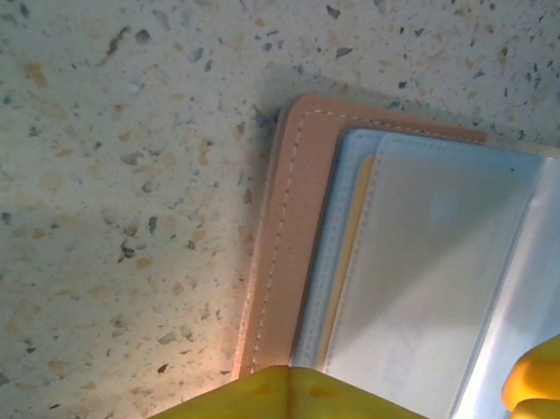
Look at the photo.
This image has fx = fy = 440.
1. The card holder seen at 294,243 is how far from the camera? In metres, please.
Looks like 0.090 m.
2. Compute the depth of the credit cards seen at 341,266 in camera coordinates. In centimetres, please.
Maybe 9.4 cm.
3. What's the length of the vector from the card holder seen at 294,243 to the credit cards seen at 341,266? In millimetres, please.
Somewhere around 12 mm.
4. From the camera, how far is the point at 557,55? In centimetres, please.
11.9 cm.
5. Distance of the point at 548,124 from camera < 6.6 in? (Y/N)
Y
